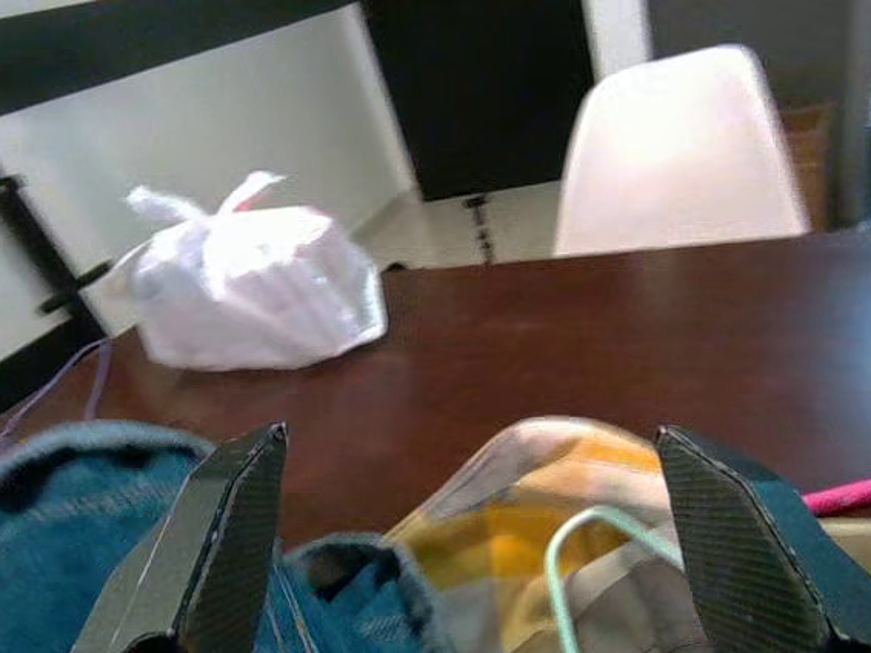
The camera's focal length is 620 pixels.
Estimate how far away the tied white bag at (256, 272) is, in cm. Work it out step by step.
Physical size ≈ 22.3 cm
Opposite edges: (121, 290), (368, 258)
Size in the image = √((368 - 121)² + (290 - 258)²) = 249 px
Depth = focal length · physical size / size in the image = 620 · 22.3 / 249 = 55.5 cm
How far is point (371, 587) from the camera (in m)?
0.254
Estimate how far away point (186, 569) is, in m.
0.071
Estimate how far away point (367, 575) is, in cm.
26.1
